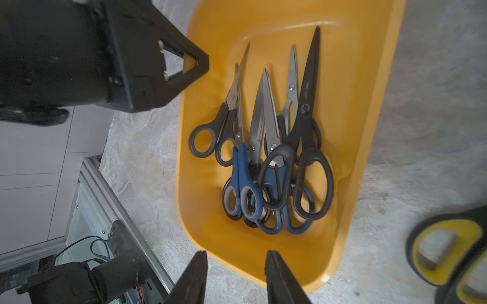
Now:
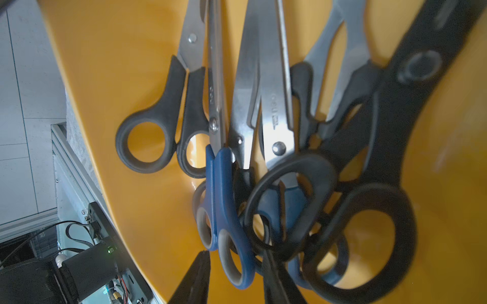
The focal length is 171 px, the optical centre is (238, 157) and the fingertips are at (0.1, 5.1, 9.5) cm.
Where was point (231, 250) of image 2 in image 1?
[248, 199]
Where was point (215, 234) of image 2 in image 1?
[238, 197]
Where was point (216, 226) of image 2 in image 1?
[239, 190]
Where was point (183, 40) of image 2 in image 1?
[228, 96]
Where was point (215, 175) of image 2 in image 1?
[239, 159]
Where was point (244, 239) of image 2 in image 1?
[258, 190]
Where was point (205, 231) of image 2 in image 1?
[229, 202]
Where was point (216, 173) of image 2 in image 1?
[239, 158]
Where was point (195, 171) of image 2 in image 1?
[225, 162]
